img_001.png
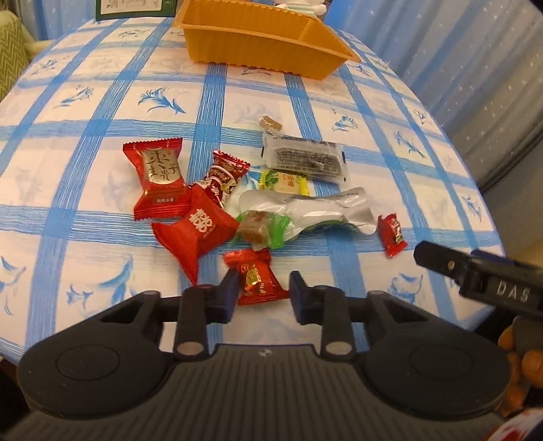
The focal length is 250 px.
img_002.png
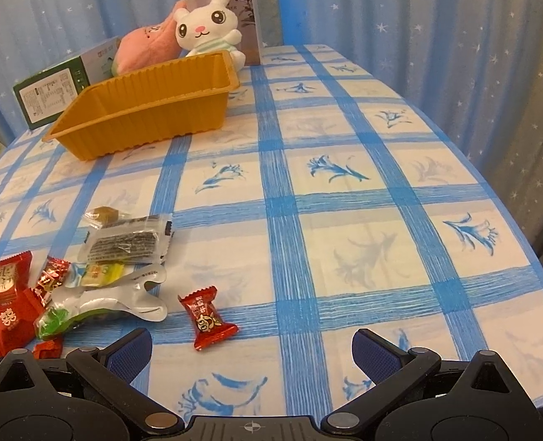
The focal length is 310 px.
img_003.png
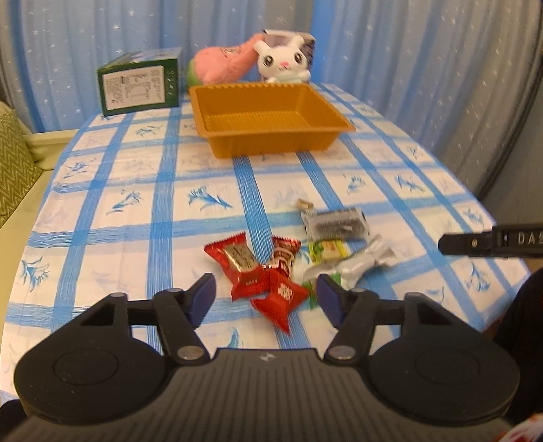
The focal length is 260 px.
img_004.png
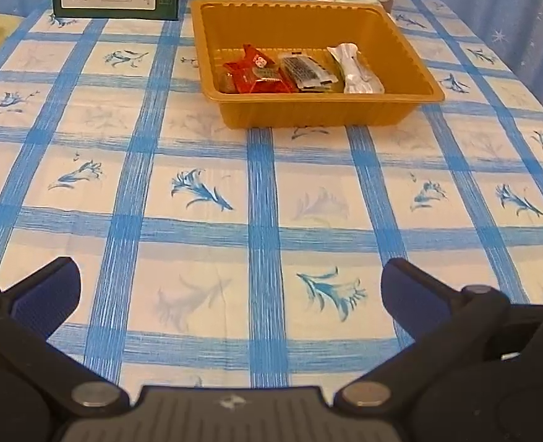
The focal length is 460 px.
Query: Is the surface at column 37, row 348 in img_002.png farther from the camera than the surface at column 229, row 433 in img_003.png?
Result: yes
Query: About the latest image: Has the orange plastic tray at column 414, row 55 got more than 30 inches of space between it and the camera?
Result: no
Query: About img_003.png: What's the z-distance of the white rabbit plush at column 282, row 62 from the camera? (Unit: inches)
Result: roughly 21.0 inches
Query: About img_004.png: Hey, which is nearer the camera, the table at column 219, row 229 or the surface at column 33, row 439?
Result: the surface at column 33, row 439
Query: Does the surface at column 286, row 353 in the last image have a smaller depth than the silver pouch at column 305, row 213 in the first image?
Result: no
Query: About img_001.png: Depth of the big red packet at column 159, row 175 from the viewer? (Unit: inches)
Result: roughly 6.4 inches
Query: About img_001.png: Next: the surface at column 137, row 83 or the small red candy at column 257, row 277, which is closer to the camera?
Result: the small red candy at column 257, row 277
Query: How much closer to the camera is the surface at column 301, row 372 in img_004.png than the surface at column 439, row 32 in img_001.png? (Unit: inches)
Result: 7.8 inches
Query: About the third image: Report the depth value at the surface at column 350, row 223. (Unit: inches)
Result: roughly 12.2 inches
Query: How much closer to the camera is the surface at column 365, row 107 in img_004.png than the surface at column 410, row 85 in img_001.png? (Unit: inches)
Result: 9.8 inches
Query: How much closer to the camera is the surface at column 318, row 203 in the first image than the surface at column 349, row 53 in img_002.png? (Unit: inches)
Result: 21.4 inches
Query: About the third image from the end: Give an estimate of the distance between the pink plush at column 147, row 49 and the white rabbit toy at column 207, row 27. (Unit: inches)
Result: roughly 6.5 inches
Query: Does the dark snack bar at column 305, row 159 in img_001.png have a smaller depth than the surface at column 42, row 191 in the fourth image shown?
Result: yes
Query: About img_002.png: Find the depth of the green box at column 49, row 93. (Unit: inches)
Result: roughly 20.0 inches
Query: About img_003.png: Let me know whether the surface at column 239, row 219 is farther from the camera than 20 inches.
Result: no
